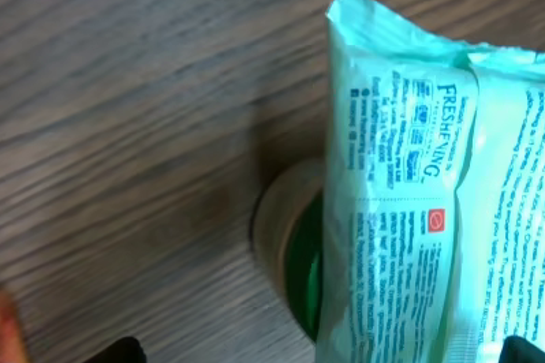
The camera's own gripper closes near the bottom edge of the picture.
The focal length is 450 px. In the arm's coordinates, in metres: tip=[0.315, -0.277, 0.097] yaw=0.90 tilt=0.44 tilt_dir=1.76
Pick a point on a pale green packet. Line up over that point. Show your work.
Pale green packet: pixel (473, 130)
Where the gripper would land: (241, 251)
Offset right in the image ≈ 0.036 m
Offset up in the image ≈ 0.050 m
Image right, in the arm's axes = (cos(yaw), sin(yaw)) = (cos(0.90), sin(0.90)) = (0.622, 0.783)
Image up, in the arm's axes = (-sin(yaw), cos(yaw)) = (-0.783, 0.622)
Move = offset right × image right + offset up × image up = 0.036 × (0.622, 0.783) + 0.050 × (-0.783, 0.622) = (-0.017, 0.059) m
New position = tip + move = (0.315, -0.277) + (-0.017, 0.059) = (0.298, -0.218) m
Length of the move = √((-0.017)² + 0.059²) = 0.061 m
Lined up to begin with (within 0.02 m)? 0.061 ≥ 0.02, so no
